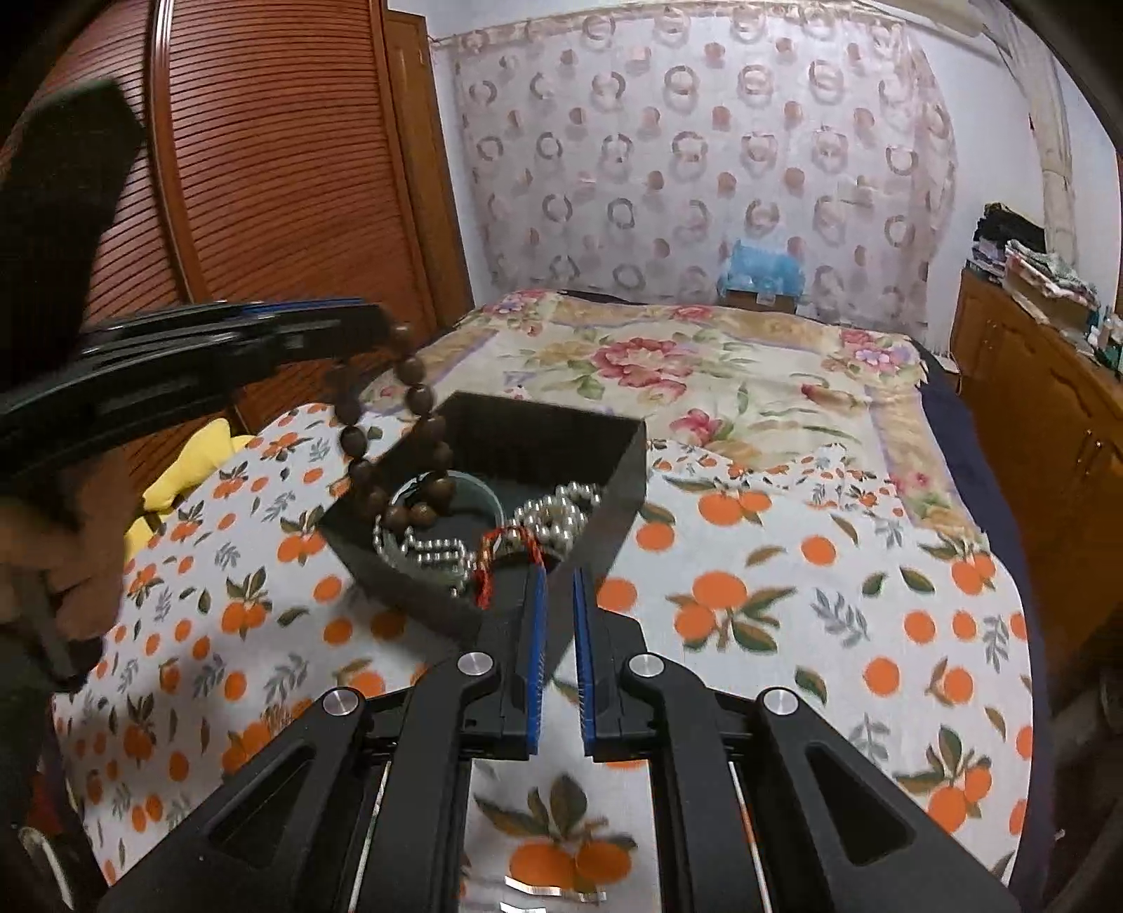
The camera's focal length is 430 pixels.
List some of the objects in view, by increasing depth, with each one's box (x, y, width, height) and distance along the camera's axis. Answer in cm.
1. red string bracelet: [476, 527, 69, 82]; 22.0 cm
2. black box: [318, 392, 328, 282]; 26.5 cm
3. blue plastic bag: [717, 239, 88, 58]; 159.1 cm

